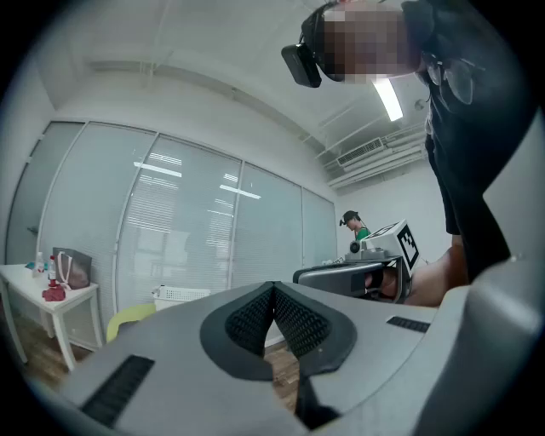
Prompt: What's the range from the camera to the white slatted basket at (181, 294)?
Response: 2.4 feet.

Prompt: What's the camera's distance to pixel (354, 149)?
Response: 6.7 feet.

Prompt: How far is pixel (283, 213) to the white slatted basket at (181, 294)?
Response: 4.7 feet.

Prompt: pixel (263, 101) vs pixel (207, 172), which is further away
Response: Pixel (263, 101).

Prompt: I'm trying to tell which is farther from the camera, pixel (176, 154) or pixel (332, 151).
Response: Pixel (332, 151).

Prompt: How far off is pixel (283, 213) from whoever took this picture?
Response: 5.7 feet.

